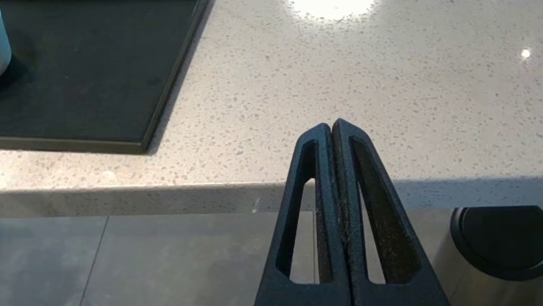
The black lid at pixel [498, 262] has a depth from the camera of 75.8 centimeters.
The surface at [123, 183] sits 33.0 centimeters from the camera.
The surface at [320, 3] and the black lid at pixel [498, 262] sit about 56.3 centimeters from each other.
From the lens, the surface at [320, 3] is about 46.0 centimeters away.
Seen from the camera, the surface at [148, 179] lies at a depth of 33.1 centimeters.
